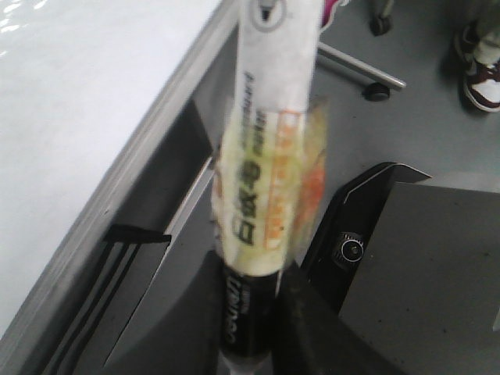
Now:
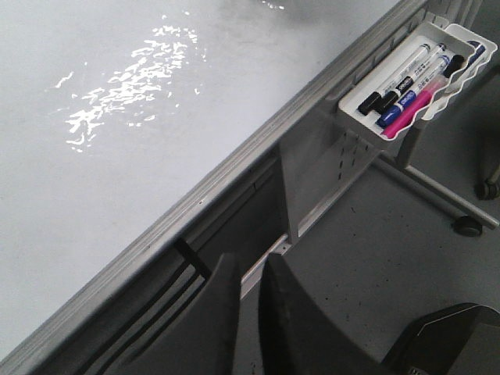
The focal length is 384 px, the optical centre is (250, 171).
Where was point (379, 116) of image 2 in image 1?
hidden
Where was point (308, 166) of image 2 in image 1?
[222, 85]
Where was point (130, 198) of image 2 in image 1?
[7, 242]
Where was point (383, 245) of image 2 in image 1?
hidden
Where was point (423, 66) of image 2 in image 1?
out of view
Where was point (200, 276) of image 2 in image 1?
[130, 242]
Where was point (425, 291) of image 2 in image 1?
[345, 161]
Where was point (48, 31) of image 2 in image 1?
out of view
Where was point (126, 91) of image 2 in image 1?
out of view
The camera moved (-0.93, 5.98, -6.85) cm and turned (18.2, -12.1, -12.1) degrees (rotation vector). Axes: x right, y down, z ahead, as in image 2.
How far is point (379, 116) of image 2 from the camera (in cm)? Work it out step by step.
In image 1: hidden, so can't triangulate
Depth ≈ 50.1 cm
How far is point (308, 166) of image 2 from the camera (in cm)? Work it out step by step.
In image 1: (222, 85)
Lens distortion: small
Corrected for the turn = (222, 85) rotated by (-18.2, 12.1, 12.1) degrees = (309, 213)
Parallax in y = 213 - 166 = 47 px
Pixels from centre = 213 - 171 = 42 px
Depth = (focal length · move down - pixels from centre · move ahead) / parallax = (384 · 5.98 - 42 · (-6.85)) / 47 = (2296.32 - (-287.7)) / 47 = 2584.02 / 47 = 55.0 cm
